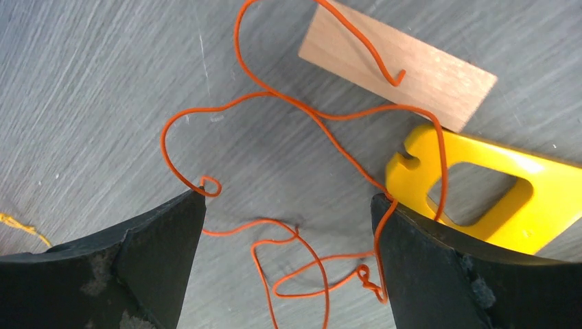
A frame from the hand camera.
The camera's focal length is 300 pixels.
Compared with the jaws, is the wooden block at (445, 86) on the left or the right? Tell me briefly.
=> I'd say right.
